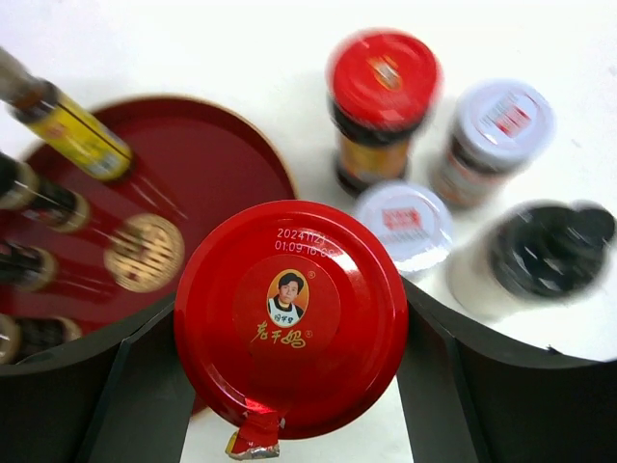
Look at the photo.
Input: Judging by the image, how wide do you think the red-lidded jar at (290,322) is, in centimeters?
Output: 6.4 centimeters.
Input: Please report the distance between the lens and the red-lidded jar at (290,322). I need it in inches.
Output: 4.0 inches.
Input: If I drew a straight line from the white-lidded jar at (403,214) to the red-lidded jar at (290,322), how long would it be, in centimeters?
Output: 15.6 centimeters.
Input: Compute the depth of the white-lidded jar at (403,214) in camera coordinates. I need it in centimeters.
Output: 24.0 centimeters.
